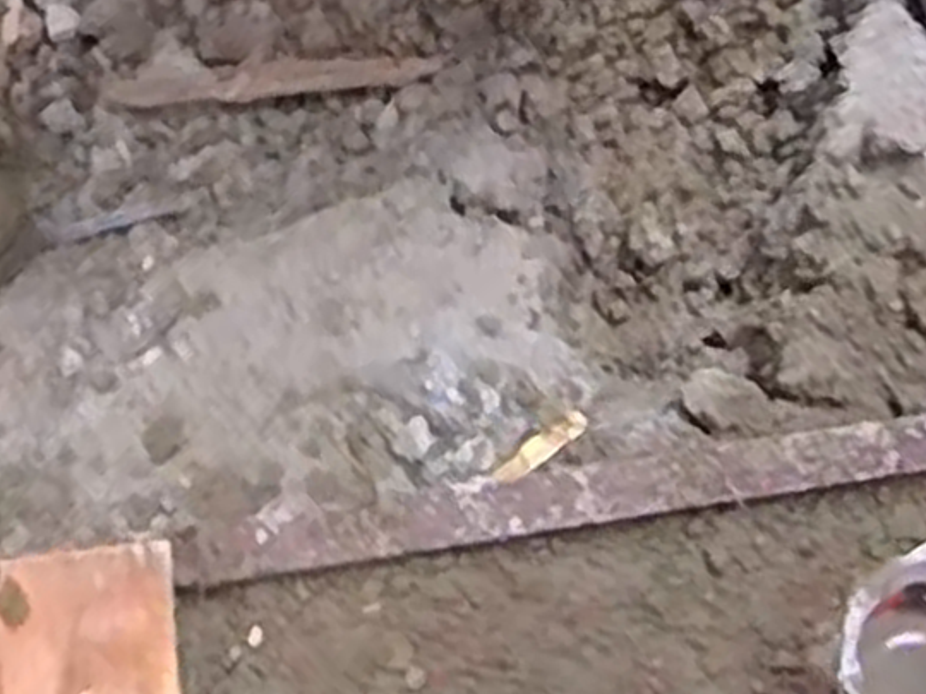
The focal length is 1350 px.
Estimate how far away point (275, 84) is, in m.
0.79
